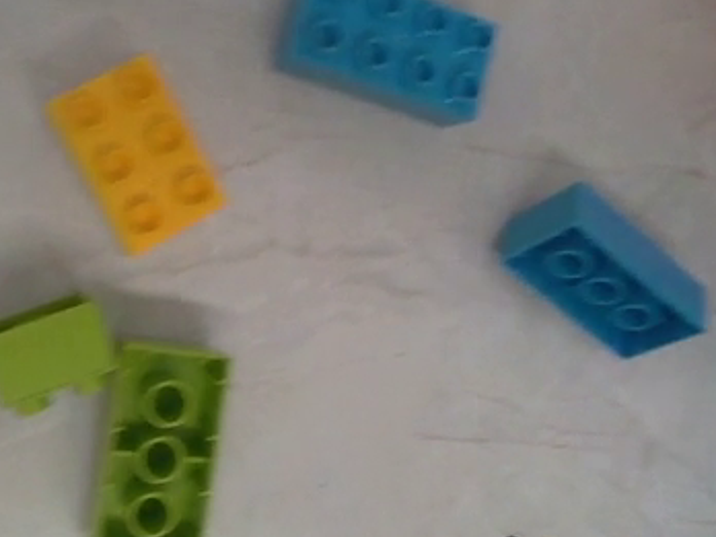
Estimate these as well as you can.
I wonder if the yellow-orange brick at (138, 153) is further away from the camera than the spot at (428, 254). Nope.
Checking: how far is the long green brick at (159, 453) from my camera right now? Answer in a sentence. Relative to the camera, the long green brick at (159, 453) sits at a depth of 8.8 inches.
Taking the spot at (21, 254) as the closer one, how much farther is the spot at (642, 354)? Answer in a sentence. The depth of the spot at (642, 354) exceeds that of the spot at (21, 254) by 2.9 inches.
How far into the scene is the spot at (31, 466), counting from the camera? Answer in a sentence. The picture puts the spot at (31, 466) at a depth of 8.9 inches.
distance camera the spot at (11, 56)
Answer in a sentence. The camera is separated from the spot at (11, 56) by 8.6 inches.
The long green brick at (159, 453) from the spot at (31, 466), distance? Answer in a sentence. The long green brick at (159, 453) and the spot at (31, 466) sit about 1.5 inches from each other.
